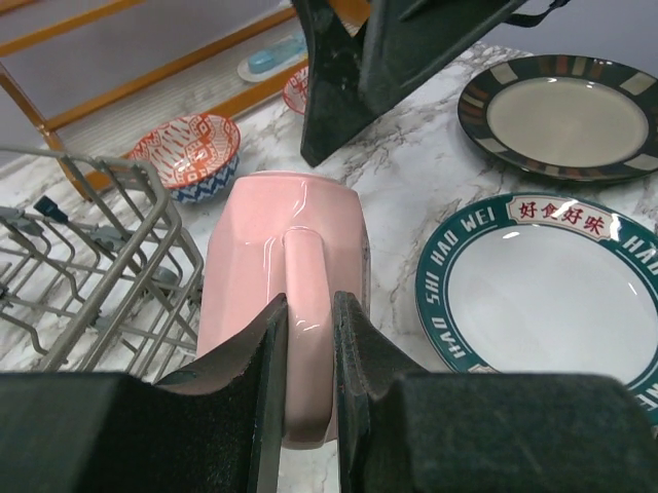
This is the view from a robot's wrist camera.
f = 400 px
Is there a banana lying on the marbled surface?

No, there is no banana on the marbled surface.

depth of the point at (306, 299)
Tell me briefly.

13 centimeters, roughly.

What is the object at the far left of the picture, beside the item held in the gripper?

It is a metal wire rack.

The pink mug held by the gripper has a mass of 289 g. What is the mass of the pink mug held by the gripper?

289 g

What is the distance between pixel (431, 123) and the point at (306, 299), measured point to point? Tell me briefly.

My estimate is 41 centimeters.

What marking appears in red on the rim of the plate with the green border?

Red Chinese characters are printed in a light panel on the rim.

